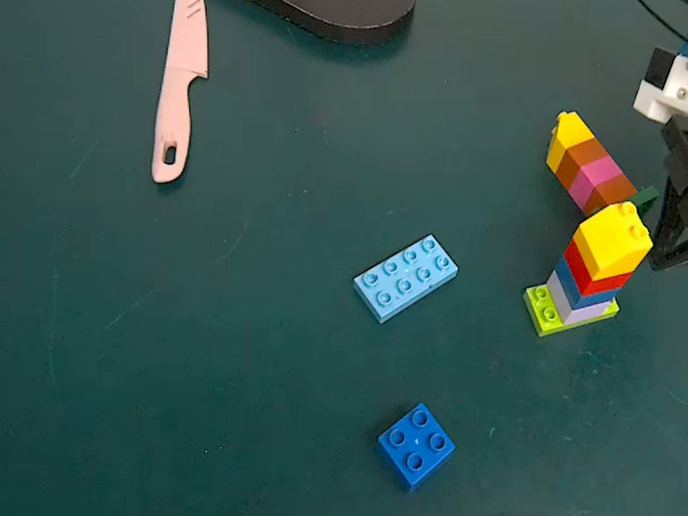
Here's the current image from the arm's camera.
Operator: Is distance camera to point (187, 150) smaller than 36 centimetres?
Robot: nope
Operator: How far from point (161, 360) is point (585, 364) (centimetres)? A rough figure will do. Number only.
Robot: 26
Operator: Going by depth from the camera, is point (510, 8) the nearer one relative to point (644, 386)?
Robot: nope
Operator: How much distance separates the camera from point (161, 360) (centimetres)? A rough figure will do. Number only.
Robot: 39
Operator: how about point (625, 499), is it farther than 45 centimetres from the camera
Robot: nope
